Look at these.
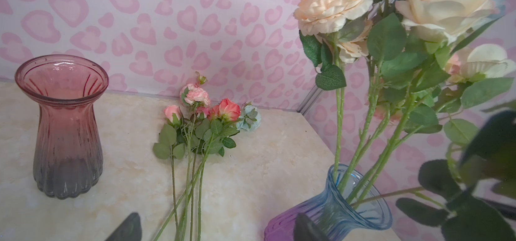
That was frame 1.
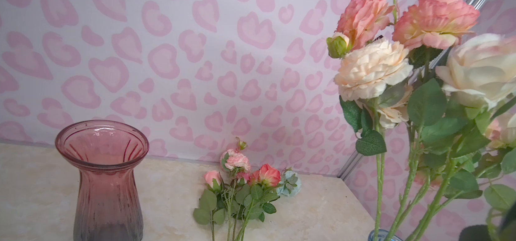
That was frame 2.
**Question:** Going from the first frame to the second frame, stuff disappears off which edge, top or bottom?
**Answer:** bottom

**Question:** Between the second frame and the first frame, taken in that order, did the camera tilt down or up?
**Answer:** down

